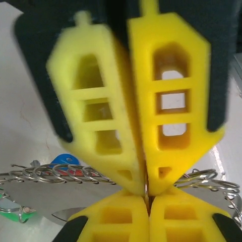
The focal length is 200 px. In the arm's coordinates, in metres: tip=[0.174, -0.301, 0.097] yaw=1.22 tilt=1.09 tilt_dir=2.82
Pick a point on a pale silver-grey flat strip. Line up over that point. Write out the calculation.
Pale silver-grey flat strip: at (31, 199)
Spot straight below the gripper: (150, 194)
Error right in the picture: about -0.078 m
Error up in the picture: about 0.007 m (measured parallel to the ground, though from here the point appears below the landing spot)
Picture right, in the arm's axes = (cos(yaw), sin(yaw)) = (cos(1.22), sin(1.22)) = (0.344, 0.939)
Picture up, in the arm's axes = (-sin(yaw), cos(yaw)) = (-0.939, 0.344)
Move = error right * picture right + error up * picture up = -0.078 * (0.344, 0.939) + 0.007 * (-0.939, 0.344) = (-0.033, -0.071) m
Target = tip + move = (0.174, -0.301) + (-0.033, -0.071) = (0.141, -0.372) m
Length of the move = sqrt((-0.033)^2 + (-0.071)^2) = 0.078 m
Lined up to begin with (within 0.02 m)? 0.078 >= 0.02, so no
